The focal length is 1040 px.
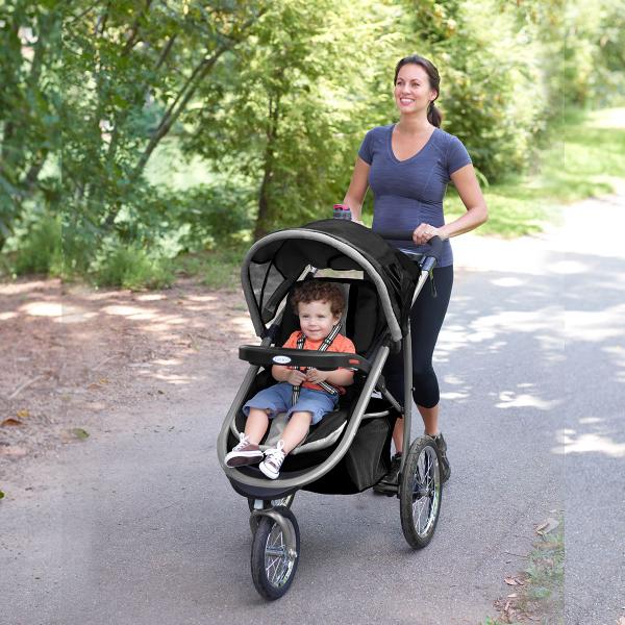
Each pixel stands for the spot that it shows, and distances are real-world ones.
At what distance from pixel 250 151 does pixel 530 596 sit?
8.40 meters

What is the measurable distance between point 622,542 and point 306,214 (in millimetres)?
8089

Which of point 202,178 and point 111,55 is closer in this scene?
point 111,55

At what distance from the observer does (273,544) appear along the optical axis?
4238 mm

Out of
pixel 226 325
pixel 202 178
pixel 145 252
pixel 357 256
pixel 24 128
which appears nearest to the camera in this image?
pixel 24 128

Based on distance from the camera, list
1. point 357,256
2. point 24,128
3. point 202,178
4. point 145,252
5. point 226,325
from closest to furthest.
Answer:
point 24,128 → point 357,256 → point 226,325 → point 145,252 → point 202,178

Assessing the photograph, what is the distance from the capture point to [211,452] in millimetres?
5973

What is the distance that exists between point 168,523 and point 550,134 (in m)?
17.9

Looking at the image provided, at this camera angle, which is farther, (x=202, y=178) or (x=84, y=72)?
(x=202, y=178)

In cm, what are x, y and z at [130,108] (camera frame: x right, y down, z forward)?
(-179, -200, 1023)

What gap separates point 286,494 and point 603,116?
2919 cm

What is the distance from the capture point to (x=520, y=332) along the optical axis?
8898 millimetres

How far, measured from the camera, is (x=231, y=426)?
14.4ft

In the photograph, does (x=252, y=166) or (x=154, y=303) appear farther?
(x=252, y=166)

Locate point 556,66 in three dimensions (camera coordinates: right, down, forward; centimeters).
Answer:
(572, -577, 2439)

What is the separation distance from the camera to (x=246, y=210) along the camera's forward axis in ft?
41.8

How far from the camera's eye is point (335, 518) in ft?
16.5

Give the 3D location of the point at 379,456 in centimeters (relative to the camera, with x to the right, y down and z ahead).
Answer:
(29, 62, 448)

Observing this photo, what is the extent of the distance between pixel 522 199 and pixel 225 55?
7.31 metres

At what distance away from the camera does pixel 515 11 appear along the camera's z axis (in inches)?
679

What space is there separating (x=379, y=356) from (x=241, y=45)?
7575 mm

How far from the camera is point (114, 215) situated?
10.6m

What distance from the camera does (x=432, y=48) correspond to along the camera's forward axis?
1462cm
